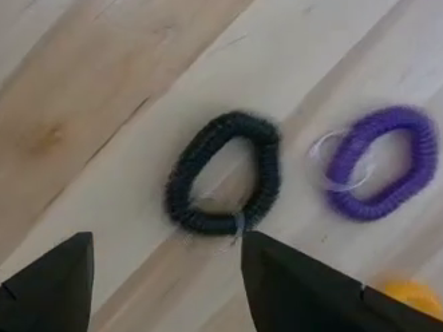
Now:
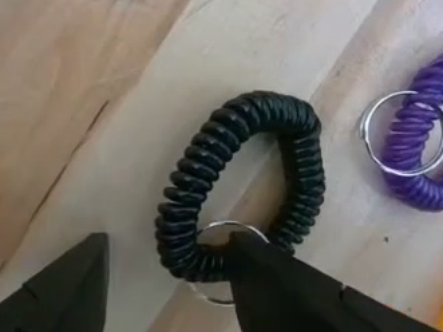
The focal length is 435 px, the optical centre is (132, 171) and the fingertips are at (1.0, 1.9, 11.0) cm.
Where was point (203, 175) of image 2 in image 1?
[198, 160]
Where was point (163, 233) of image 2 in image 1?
[168, 191]
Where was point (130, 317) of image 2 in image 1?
[130, 251]
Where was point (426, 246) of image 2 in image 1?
[353, 251]
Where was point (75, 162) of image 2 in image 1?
[119, 134]
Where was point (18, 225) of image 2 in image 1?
[75, 168]
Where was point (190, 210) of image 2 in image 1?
[187, 184]
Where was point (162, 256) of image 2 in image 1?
[164, 209]
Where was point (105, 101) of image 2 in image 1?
[145, 98]
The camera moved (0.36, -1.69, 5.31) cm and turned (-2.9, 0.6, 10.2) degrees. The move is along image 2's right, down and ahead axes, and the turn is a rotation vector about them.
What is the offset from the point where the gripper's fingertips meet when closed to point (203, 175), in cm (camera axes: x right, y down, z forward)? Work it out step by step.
Same point in image 1: (198, 160)
Lens distortion: small
With the camera's turn undone = (198, 160) rotated by (2.9, -0.6, -10.2) degrees = (189, 127)
Parallax in y = 127 - 175 = -48 px
Pixels from centre = 127 - 171 = -44 px
Depth = (focal length * move down - pixels from centre * move ahead) / parallax = (435 * (-1.69) - (-44) * 5.31) / (-48) = (-735.15 - (-233.64)) / (-48) = -501.51 / (-48) = 10.4 cm
Right of the camera = (x - centre x) * depth / focal length = (203 - 132) * 10.4 / 435 = 1.7 cm
Down from the camera = (y - centre y) * depth / focal length = (175 - 171) * 10.4 / 435 = 0.1 cm
From the fingertips = (right, down, depth) - fingertips = (1.7, 0.1, 10.4) - (1.0, 1.9, 11.0) = (0.7, -1.8, -0.6) cm
If I closed now, would that point be between the fingertips? no
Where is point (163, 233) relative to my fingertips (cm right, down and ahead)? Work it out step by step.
Same point in image 1: (168, 191)
Lens distortion: small
With the camera's turn undone = (168, 191) rotated by (2.9, -0.6, -10.2) degrees = (164, 163)
Parallax in y = 163 - 233 = -70 px
Pixels from centre = 163 - 171 = -8 px
Depth = (focal length * move down - pixels from centre * move ahead) / parallax = (435 * (-1.69) - (-8) * 5.31) / (-70) = (-735.15 - (-42.48)) / (-70) = -692.67 / (-70) = 9.9 cm
Right of the camera = (x - centre x) * depth / focal length = (163 - 132) * 9.9 / 435 = 0.7 cm
Down from the camera = (y - centre y) * depth / focal length = (233 - 171) * 9.9 / 435 = 1.4 cm
From the fingertips = (right, down, depth) - fingertips = (0.7, 1.4, 9.9) - (1.0, 1.9, 11.0) = (-0.3, -0.5, -1.1) cm
If I closed now, would that point be between the fingertips? yes
